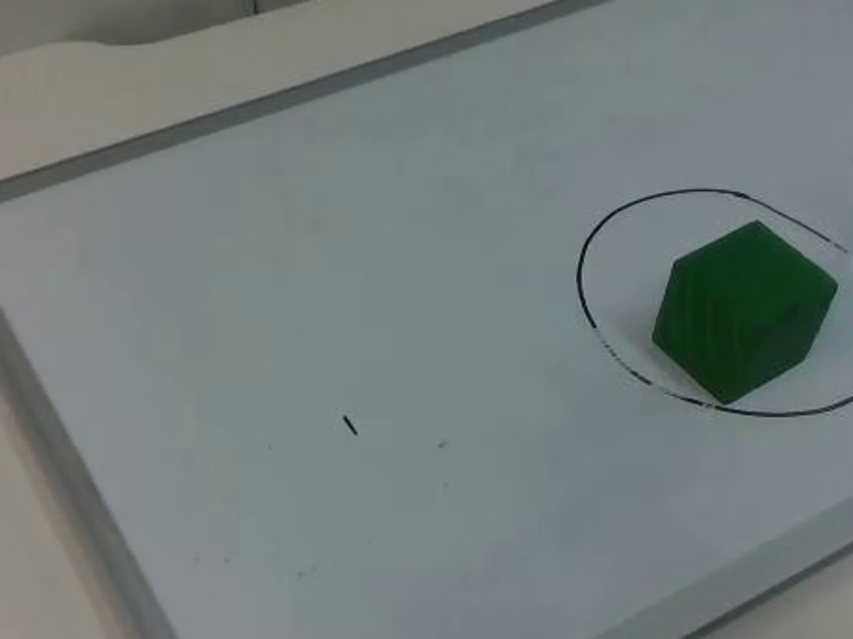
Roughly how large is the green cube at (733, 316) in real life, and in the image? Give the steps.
Real span: about 6.7 cm
Opposite edges: (687, 370), (793, 249)
Span in the image = sqrt((793 - 687)^2 + (370 - 249)^2) = 161 px
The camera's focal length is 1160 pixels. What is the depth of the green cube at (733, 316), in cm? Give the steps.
Depth = focal length * real span / span in the image = 1160 * 6.7 / 161 = 48.3 cm
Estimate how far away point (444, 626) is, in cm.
43.9
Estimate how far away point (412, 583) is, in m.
0.452
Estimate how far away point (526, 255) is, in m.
0.576
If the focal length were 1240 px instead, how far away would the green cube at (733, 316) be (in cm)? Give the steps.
Depth = focal length * real span / span in the image = 1240 * 6.7 / 161 = 51.6 cm
